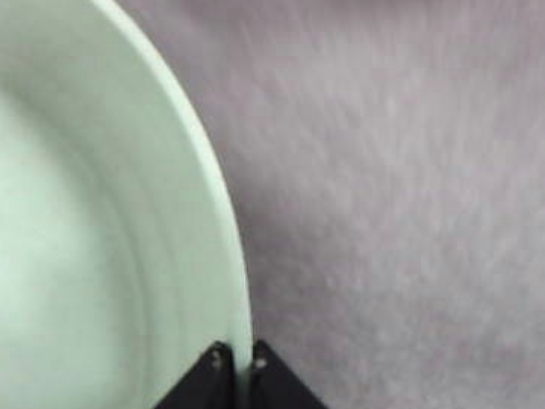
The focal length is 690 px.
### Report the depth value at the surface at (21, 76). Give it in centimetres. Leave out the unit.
15.7

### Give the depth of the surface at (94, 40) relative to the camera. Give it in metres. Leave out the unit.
0.141

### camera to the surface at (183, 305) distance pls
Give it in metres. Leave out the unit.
0.147

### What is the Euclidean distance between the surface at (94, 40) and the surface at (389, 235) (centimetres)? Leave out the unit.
9.5

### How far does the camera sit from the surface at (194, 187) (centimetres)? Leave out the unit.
13.5

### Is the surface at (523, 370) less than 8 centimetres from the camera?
no

